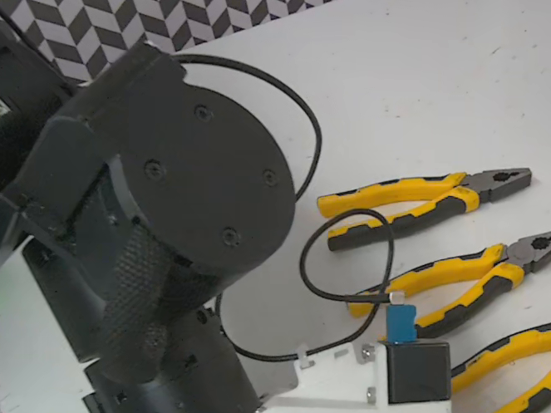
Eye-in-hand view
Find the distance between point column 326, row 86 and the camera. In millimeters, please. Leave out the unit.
590
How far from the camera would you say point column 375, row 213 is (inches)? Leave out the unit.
17.5
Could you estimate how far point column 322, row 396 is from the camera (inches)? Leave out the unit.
9.0
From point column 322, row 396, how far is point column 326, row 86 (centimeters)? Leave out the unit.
40.9
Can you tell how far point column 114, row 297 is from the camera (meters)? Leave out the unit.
0.187
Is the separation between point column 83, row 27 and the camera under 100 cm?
Yes
